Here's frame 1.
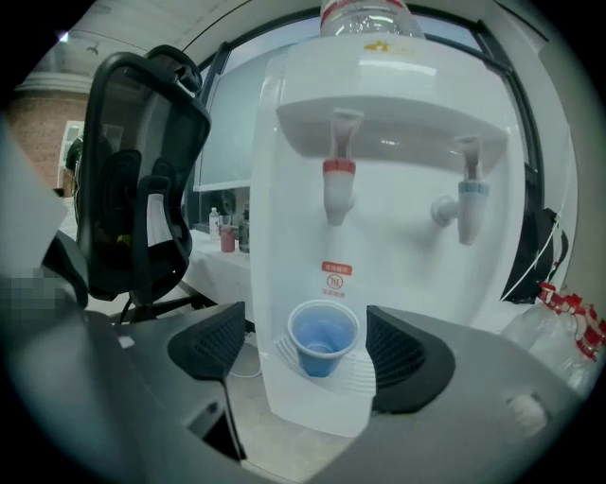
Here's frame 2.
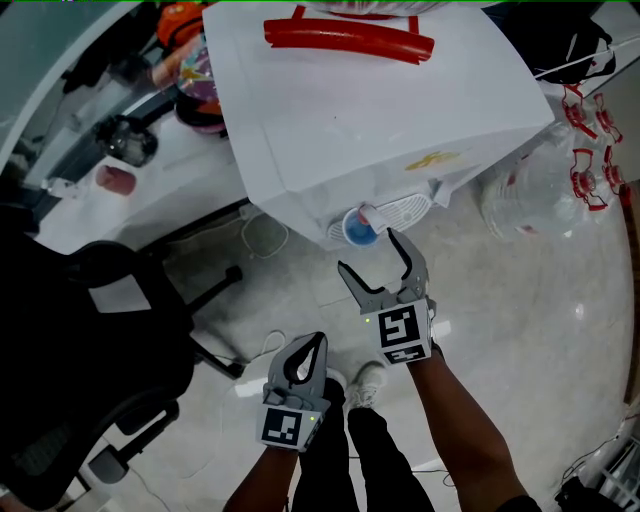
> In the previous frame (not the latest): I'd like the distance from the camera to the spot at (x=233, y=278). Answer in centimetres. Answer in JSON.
{"value_cm": 60.9}
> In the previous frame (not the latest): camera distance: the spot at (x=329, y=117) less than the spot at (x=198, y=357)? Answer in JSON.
{"value": false}
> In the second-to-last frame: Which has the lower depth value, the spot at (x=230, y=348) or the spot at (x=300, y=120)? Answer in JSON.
{"value": "spot at (x=230, y=348)"}
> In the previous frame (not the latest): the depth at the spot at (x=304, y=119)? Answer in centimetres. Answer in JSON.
{"value_cm": 11.3}
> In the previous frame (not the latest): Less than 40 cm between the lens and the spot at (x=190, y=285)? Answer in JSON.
{"value": false}
